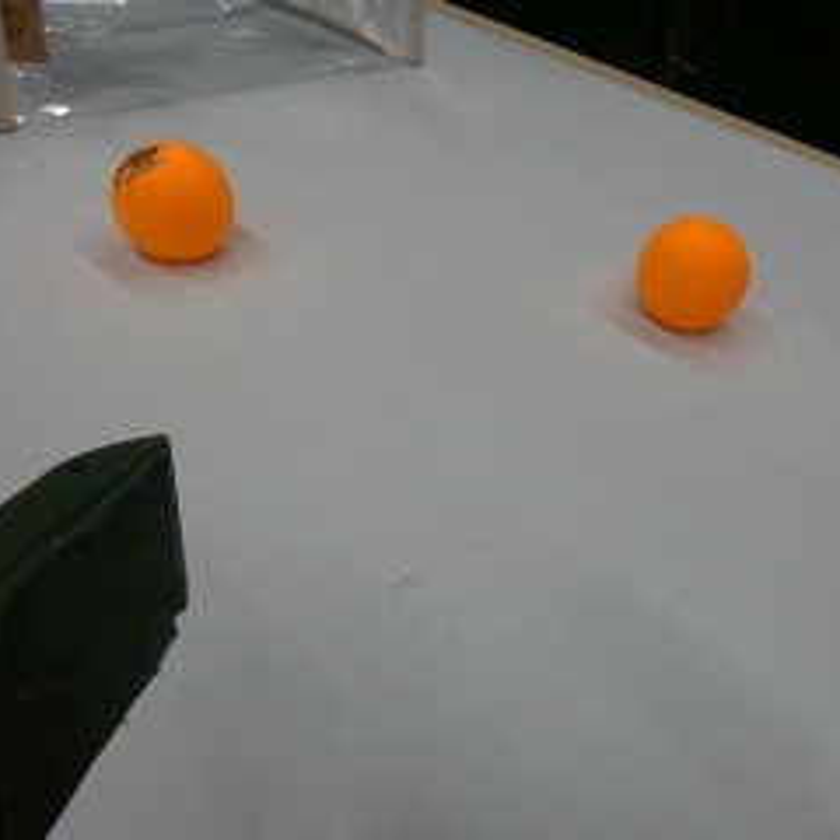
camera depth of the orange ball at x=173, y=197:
0.245 m
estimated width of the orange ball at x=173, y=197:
0.037 m
